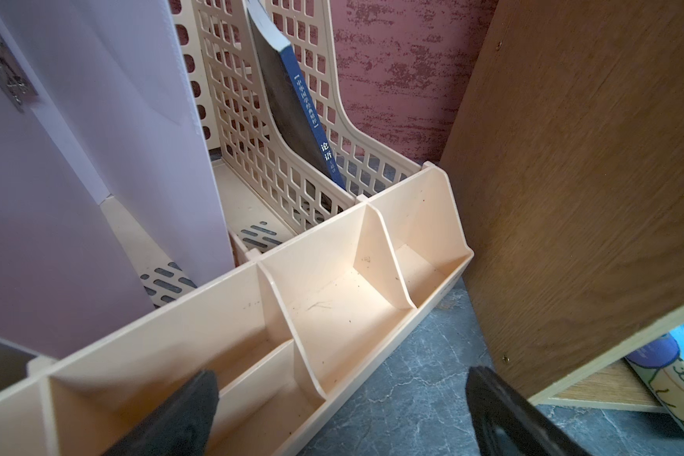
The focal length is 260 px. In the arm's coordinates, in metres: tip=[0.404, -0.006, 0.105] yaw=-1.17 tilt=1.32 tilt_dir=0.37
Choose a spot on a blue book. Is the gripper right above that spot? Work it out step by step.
Blue book: pixel (289, 98)
Where the gripper would land: (326, 448)
Offset right in the image ~ -0.038 m
Offset up in the image ~ 0.134 m
Image right, in the arm's axes = (cos(yaw), sin(yaw)) = (cos(-1.17), sin(-1.17)) = (0.390, -0.921)
Image up, in the arm's axes = (-sin(yaw), cos(yaw)) = (0.921, 0.390)
Move = offset right * image right + offset up * image up = -0.038 * (0.390, -0.921) + 0.134 * (0.921, 0.390) = (0.109, 0.087) m
New position = tip + move = (0.404, -0.006) + (0.109, 0.087) = (0.513, 0.081) m
Length of the move = sqrt(0.109**2 + 0.087**2) = 0.139 m
Lined up (within 0.02 m)? 0.139 >= 0.02, so no
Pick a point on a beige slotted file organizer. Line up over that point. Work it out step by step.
Beige slotted file organizer: pixel (341, 313)
Where the gripper would land: (326, 448)
Offset right in the image ~ 0.005 m
Offset up in the image ~ 0.066 m
Image right, in the arm's axes = (cos(yaw), sin(yaw)) = (cos(-1.17), sin(-1.17)) = (0.390, -0.921)
Image up, in the arm's axes = (-sin(yaw), cos(yaw)) = (0.921, 0.390)
Move = offset right * image right + offset up * image up = 0.005 * (0.390, -0.921) + 0.066 * (0.921, 0.390) = (0.063, 0.021) m
New position = tip + move = (0.404, -0.006) + (0.063, 0.021) = (0.467, 0.015) m
Length of the move = sqrt(0.063**2 + 0.021**2) = 0.066 m
Lined up before the move (within 0.02 m)? 0.066 >= 0.02, so no
